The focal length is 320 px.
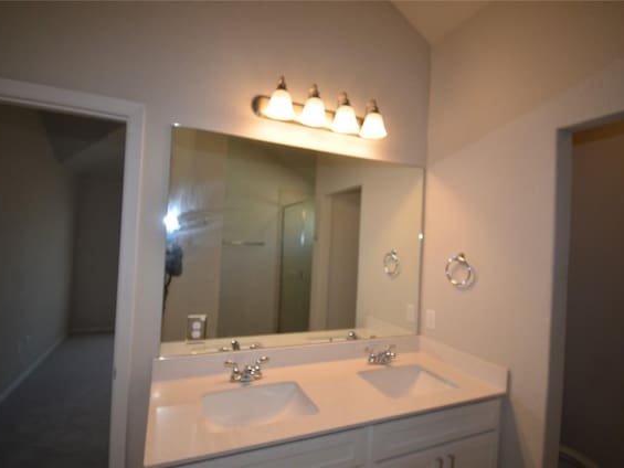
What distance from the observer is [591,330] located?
218 cm

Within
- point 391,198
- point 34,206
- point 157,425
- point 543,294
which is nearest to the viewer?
point 157,425

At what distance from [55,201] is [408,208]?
3646 millimetres

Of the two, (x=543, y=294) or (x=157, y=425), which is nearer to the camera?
(x=157, y=425)

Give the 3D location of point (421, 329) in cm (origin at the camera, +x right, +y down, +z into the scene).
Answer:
(62, 54, 186)

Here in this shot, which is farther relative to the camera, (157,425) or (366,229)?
(366,229)

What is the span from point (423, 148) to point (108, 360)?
3.84m

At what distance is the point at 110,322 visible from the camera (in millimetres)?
4564

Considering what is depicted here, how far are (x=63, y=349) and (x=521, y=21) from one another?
5036 millimetres

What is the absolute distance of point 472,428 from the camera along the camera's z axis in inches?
52.7

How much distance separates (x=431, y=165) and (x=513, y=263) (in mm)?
713

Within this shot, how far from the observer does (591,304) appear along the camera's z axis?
7.18 feet

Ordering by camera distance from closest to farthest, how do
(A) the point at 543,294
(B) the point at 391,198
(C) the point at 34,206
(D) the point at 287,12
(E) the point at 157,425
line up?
(E) the point at 157,425
(A) the point at 543,294
(D) the point at 287,12
(B) the point at 391,198
(C) the point at 34,206

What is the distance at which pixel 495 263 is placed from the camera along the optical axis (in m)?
1.48

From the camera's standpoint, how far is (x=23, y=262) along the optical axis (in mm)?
2718

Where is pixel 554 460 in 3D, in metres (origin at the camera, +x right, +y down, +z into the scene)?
(0.97, 0.91, 1.33)

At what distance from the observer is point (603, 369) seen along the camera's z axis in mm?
2109

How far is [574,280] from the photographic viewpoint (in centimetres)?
228

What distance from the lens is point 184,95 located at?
1.36 metres

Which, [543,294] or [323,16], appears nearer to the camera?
[543,294]

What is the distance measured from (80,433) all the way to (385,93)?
295cm

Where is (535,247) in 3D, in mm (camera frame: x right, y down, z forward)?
(901, 56, 1334)

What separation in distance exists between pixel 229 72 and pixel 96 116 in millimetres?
574
